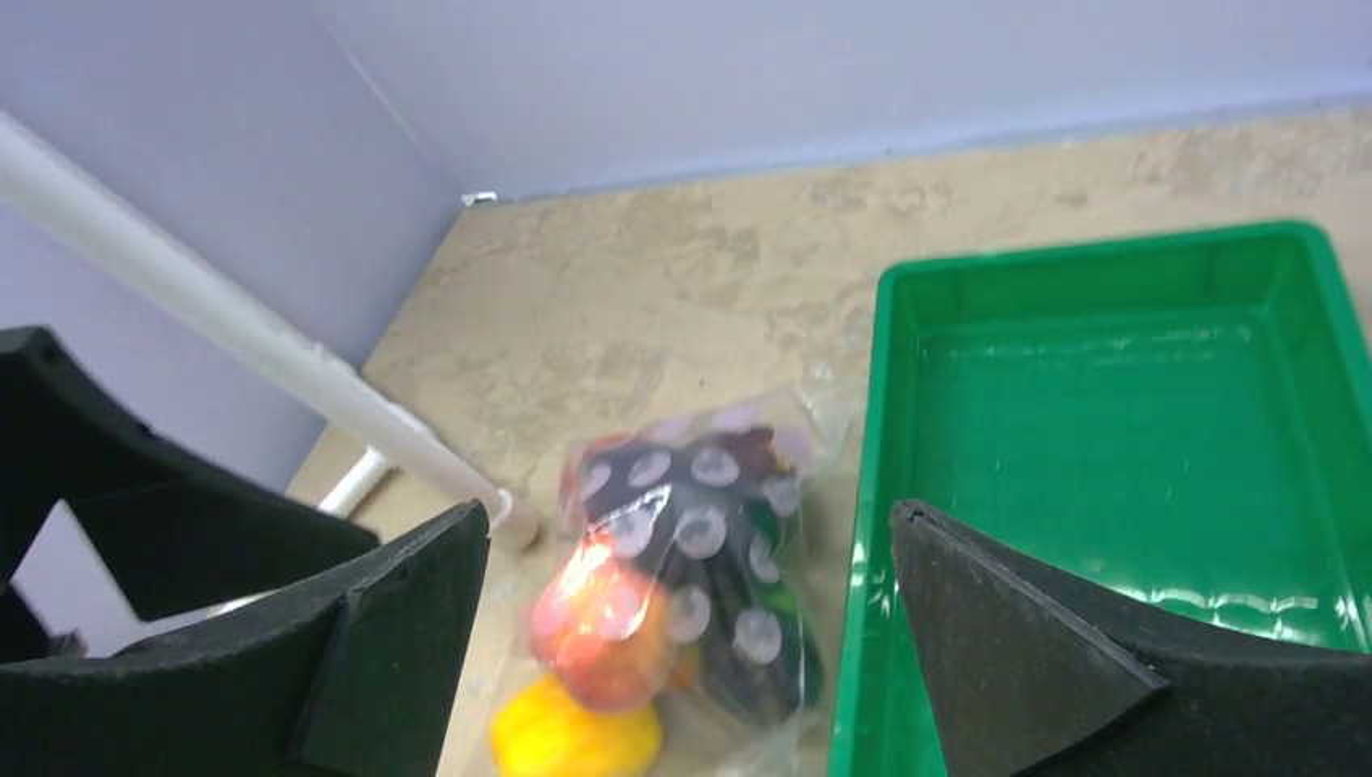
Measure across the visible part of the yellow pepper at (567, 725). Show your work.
Actual size ≈ 9.2 cm
Edge pixels: (491, 725), (659, 725)
Size in pixels = 659 - 491 = 168 px
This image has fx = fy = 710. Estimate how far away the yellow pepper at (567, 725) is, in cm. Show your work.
Depth = focal length · actual size / size in pixels = 710 · 9.2 / 168 = 38.9 cm
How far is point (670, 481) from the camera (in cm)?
36.7
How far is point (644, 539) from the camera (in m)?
0.352
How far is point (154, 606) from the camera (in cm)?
22.3
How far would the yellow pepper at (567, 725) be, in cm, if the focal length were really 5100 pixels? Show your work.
Depth = focal length · actual size / size in pixels = 5100 · 9.2 / 168 = 279.3 cm
